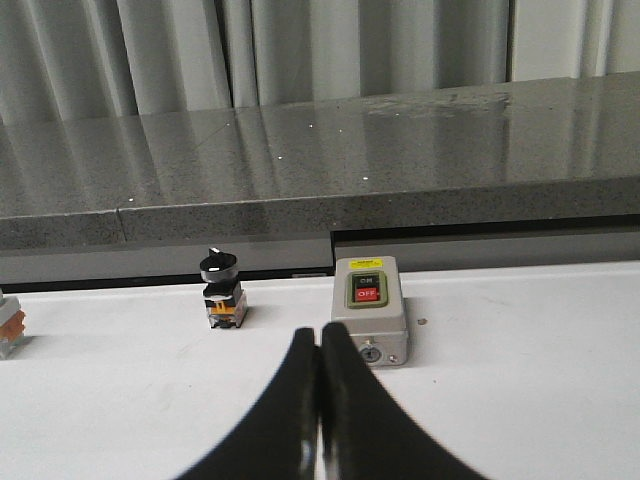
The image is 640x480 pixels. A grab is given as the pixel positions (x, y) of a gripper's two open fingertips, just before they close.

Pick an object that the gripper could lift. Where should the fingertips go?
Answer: [[192, 289], [252, 276]]

